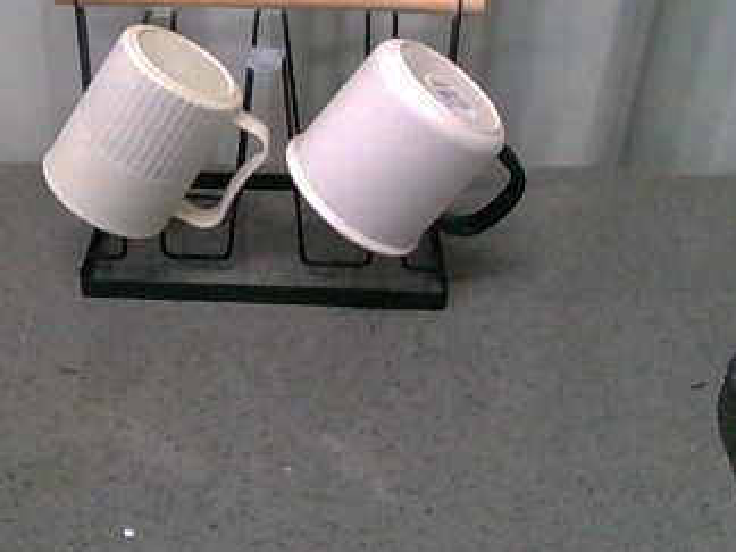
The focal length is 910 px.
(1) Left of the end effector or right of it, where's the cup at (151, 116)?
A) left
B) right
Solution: A)
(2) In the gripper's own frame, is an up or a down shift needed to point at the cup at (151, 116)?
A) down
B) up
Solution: A)
